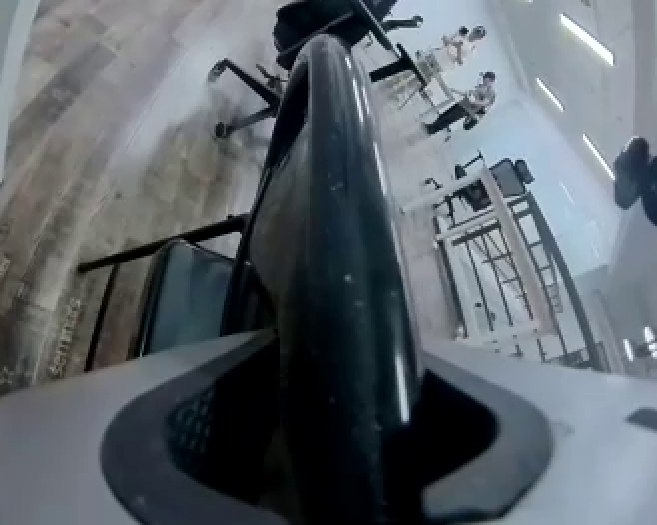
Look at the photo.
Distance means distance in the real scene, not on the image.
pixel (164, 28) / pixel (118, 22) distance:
237 mm
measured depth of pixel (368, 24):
700 mm
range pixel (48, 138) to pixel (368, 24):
981 mm
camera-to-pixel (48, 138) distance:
592 mm
